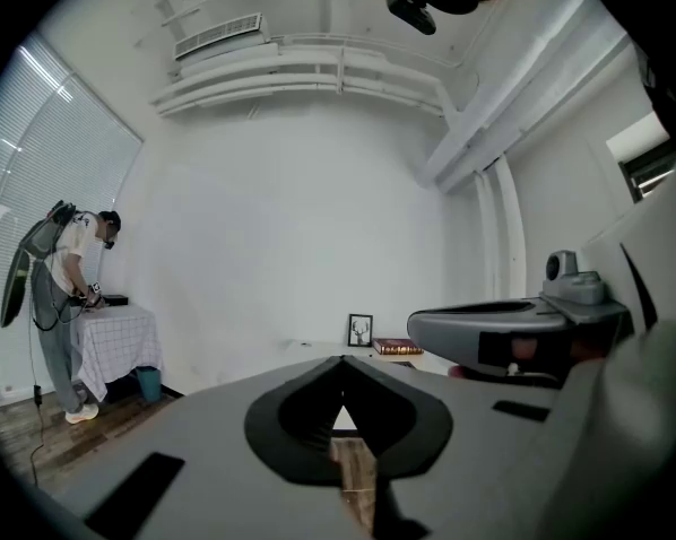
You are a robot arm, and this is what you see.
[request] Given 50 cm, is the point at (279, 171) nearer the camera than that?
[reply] no
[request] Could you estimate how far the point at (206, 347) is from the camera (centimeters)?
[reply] Estimated at 99.1 cm.
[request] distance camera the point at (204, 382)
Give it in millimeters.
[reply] Roughly 944 mm from the viewpoint.
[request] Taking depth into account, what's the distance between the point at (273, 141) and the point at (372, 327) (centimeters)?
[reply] I'd say 166.4 cm.
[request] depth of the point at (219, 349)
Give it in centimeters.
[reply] About 99.5 cm from the camera.
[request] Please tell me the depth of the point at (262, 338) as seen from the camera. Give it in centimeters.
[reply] I'd say 102.4 cm.
